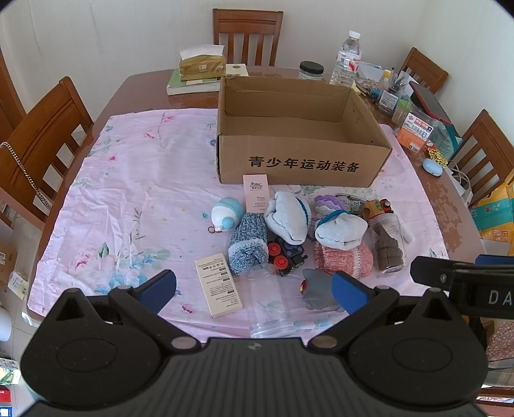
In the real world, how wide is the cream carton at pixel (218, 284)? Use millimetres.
roughly 41 millimetres
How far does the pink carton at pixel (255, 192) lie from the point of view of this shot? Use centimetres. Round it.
roughly 37 centimetres
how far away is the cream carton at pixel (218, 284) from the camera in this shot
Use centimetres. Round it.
roughly 29 centimetres
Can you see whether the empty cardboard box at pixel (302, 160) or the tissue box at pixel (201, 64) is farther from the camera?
the tissue box
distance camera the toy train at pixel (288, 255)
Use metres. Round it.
roughly 0.31 metres
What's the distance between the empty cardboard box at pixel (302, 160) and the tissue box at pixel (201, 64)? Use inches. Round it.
roughly 17 inches
